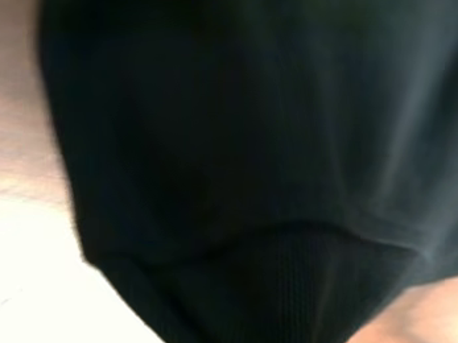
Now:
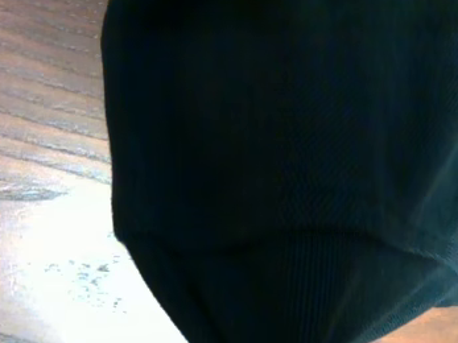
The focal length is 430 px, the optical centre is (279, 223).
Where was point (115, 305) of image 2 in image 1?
[27, 337]
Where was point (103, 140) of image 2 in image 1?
[1, 171]
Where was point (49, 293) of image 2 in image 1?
out of view
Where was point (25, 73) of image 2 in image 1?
out of view
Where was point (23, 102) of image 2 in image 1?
out of view
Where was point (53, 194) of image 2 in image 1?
out of view
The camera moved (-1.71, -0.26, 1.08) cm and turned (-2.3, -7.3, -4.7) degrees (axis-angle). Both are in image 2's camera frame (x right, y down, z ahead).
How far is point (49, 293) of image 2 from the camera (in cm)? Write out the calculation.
Match in image 1: out of view, so can't triangulate
Depth by eye ≈ 17.3 cm
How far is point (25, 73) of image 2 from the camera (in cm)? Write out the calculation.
Match in image 1: out of view, so can't triangulate
Depth by eye ≈ 15.0 cm
